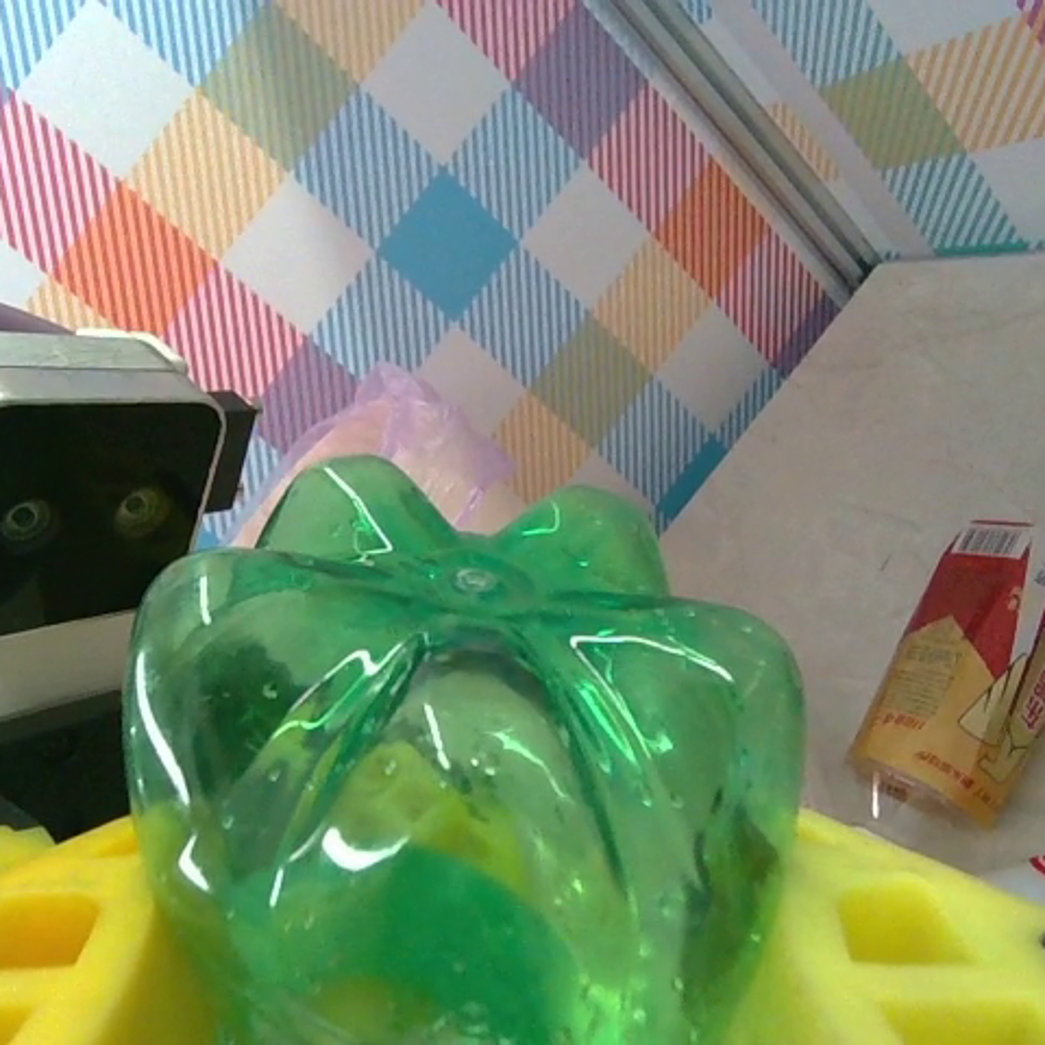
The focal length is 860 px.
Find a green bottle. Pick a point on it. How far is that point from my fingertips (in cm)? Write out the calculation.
Where the fingertips would meet: at (454, 848), depth ≈ 9.3 cm
Green bottle: at (466, 784), depth ≈ 5.6 cm
Forward = object depth - fingertip depth = 5.6 - 9.3 = -3.7 cm
Right of the fingertips ≈ 0.0 cm
Down from the fingertips ≈ -1.8 cm
Straight-line distance = sqrt(forward^2 + right^2 + down^2) = sqrt((-3.7)^2 + 0.0^2 + (-1.8)^2) = 4.1 cm
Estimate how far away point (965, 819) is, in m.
0.379
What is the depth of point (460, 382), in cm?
73.0
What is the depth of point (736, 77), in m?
0.703
